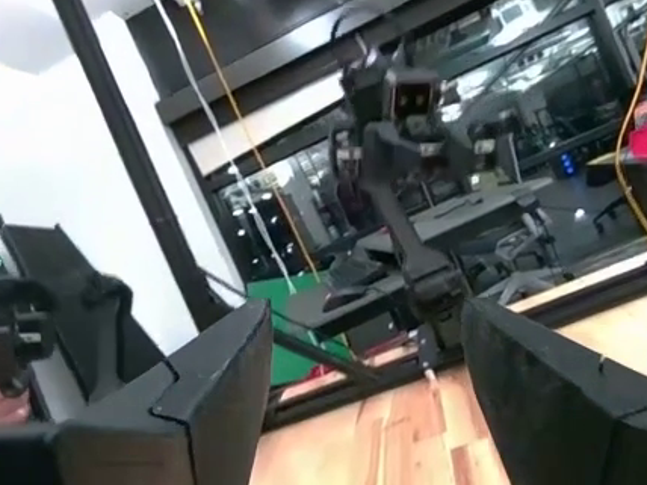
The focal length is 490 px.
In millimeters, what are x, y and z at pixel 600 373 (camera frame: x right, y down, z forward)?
(40, 19, 69)

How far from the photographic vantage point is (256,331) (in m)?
0.089

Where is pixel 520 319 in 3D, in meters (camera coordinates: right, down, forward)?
(0.037, 0.014, 0.092)

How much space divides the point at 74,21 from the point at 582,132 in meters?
3.829

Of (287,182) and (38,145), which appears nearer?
(38,145)

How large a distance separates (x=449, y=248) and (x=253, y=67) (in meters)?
2.774

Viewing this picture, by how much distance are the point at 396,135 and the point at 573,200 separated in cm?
364.1

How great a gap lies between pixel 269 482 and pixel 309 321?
0.619 m

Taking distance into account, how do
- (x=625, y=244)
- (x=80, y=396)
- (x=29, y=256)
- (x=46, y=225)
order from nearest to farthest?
(x=29, y=256) → (x=80, y=396) → (x=46, y=225) → (x=625, y=244)

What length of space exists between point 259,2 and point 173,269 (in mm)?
3329

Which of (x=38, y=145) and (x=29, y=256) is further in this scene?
(x=38, y=145)

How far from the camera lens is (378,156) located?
0.498m

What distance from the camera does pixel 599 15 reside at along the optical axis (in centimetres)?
364.4

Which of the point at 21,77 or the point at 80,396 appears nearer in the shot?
the point at 80,396

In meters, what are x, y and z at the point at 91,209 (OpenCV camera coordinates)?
(-1.449, -0.209, 3.057)

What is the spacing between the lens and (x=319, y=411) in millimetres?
810

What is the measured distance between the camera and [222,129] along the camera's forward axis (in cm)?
365.2

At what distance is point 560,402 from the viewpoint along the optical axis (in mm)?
70

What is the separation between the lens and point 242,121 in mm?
3637

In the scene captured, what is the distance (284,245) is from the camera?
12.118 feet

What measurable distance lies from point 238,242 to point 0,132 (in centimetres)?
163.5

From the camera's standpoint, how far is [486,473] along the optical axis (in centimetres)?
48.5

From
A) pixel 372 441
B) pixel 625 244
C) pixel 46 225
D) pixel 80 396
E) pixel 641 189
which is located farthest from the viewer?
pixel 625 244
